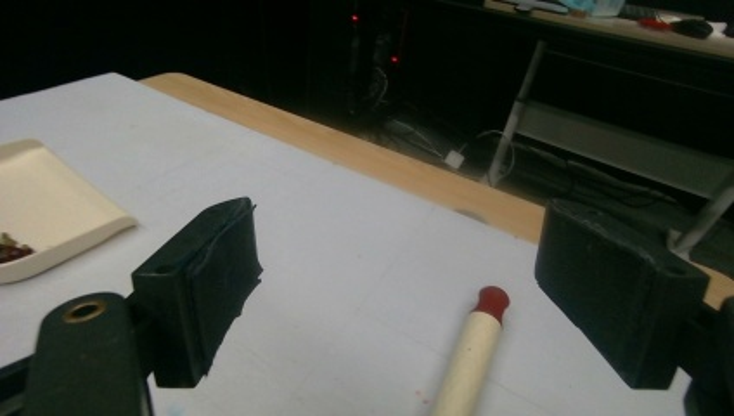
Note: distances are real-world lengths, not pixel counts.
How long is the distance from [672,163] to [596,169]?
42.2 cm

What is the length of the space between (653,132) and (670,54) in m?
0.65

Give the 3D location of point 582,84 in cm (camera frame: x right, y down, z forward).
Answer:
(78.1, -44.7, 135.1)

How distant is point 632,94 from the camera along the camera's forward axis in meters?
1.29

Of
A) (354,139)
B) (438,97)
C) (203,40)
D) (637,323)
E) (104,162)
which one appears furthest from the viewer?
(438,97)

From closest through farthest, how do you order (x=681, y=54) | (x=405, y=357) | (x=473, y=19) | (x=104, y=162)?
1. (x=405, y=357)
2. (x=104, y=162)
3. (x=681, y=54)
4. (x=473, y=19)

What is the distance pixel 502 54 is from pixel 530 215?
50.93 inches

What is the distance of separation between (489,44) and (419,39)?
0.38 m

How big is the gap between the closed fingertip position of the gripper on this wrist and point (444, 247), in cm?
22.2

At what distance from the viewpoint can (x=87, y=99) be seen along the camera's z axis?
0.47m

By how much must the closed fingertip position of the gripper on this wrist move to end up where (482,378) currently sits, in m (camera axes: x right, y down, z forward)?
(0.058, 0.092, 0.105)

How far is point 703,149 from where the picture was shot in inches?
49.60

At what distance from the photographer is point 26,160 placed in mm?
363

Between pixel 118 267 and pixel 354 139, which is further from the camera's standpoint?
pixel 354 139

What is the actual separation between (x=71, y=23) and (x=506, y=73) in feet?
4.57

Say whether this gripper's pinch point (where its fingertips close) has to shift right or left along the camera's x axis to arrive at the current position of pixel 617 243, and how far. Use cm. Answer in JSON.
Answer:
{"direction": "right", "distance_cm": 4.0}

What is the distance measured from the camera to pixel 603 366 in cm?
24.7

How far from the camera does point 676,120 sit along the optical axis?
1.26m

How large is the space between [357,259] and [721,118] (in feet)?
4.89

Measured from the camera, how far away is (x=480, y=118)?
167.1cm

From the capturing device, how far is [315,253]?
0.30 m

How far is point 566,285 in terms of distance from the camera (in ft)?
0.28

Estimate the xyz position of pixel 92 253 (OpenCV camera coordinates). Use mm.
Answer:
(-205, 35, 280)

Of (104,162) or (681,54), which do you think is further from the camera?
(681,54)

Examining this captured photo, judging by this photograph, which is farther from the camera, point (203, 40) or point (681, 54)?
point (203, 40)

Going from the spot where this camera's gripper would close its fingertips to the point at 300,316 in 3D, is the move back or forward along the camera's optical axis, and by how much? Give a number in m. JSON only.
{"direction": "forward", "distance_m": 0.144}

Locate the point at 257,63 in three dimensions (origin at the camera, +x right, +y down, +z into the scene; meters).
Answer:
(-0.401, -0.530, 1.377)
